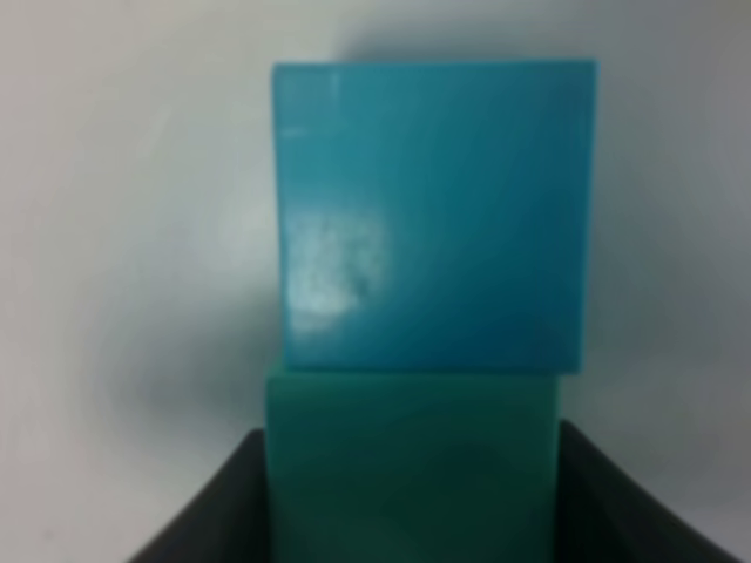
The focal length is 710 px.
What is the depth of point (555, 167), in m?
0.10
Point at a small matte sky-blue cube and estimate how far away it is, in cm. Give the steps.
Pixel: (434, 181)
Endpoints: (435, 63), (435, 370)
Size in the image = 370 − 63 = 307 px
Real size ≈ 4.3 cm
Distance = focal length × real size ÷ size in the image = 710 × 4.3 ÷ 307 = 9.9 cm
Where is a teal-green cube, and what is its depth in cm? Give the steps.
Pixel: (394, 468)
Endpoints: (269, 467), (555, 467)
Size in the image = 555 − 269 = 286 px
Real size ≈ 4.3 cm
Distance = focal length × real size ÷ size in the image = 710 × 4.3 ÷ 286 = 10.7 cm
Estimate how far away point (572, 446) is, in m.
0.12
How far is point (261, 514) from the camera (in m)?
0.11
